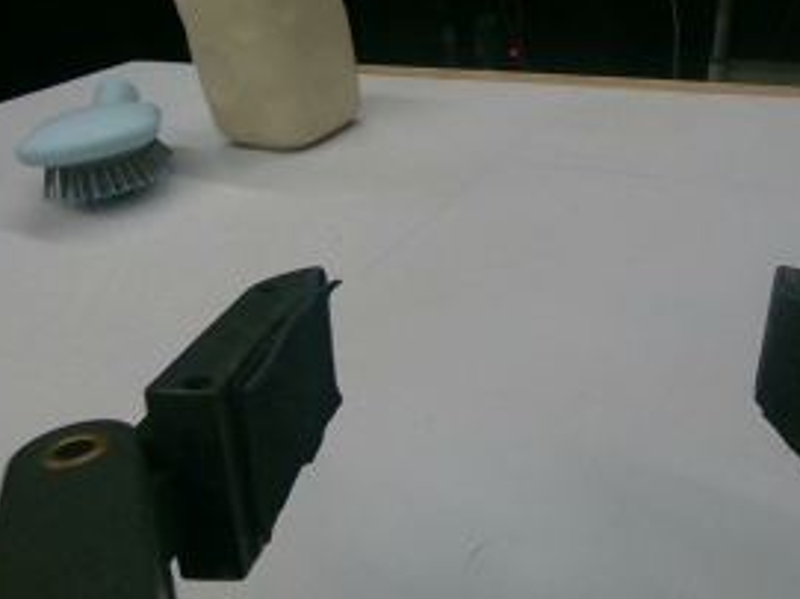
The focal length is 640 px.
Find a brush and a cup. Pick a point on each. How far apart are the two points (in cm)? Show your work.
Brush: pixel (98, 151), depth ≈ 32.8 cm
Cup: pixel (258, 4), depth ≈ 35.6 cm
Difference in the image plane ≈ 11.4 cm
Depth difference = 35.6 - 32.8 = 2.8 cm
Total distance = sqrt(difference in the image plane^2 + depth difference^2) = sqrt(11.4^2 + 2.8^2) = 11.7 cm
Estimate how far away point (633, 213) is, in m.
0.301
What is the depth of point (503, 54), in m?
1.980
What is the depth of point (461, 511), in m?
0.168
